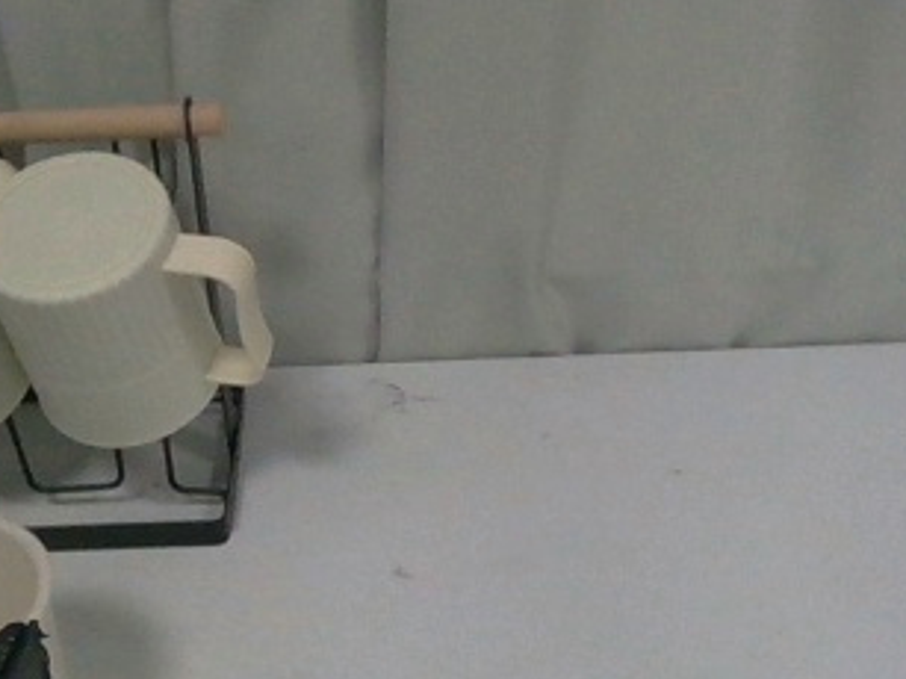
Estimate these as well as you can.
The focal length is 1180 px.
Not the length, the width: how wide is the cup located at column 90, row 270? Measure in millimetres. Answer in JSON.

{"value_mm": 85}

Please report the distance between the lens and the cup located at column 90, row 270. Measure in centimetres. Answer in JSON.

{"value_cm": 41.6}

